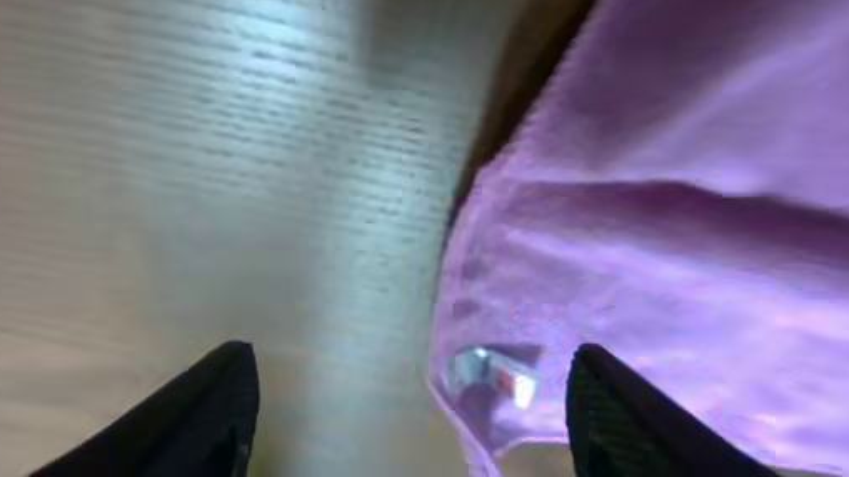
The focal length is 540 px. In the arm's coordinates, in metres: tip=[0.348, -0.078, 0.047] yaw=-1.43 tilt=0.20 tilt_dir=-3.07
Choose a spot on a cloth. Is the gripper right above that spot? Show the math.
Cloth: at (696, 217)
Where the gripper would land: (406, 168)
Offset right in the image ≈ 0.080 m
Offset up in the image ≈ -0.013 m
Image right, in the arm's axes = (cos(yaw), sin(yaw)) = (cos(-1.43), sin(-1.43)) = (0.140, -0.990)
Image up, in the arm's axes = (-sin(yaw), cos(yaw)) = (0.990, 0.140)
Move = offset right × image right + offset up × image up = 0.080 × (0.140, -0.990) + (-0.013) × (0.990, 0.140) = (-0.002, -0.081) m
New position = tip + move = (0.348, -0.078) + (-0.002, -0.081) = (0.346, -0.159) m
Length of the move = √((-0.002)² + (-0.081)²) = 0.081 m
Lined up (within 0.02 m)? 0.081 ≥ 0.02, so no
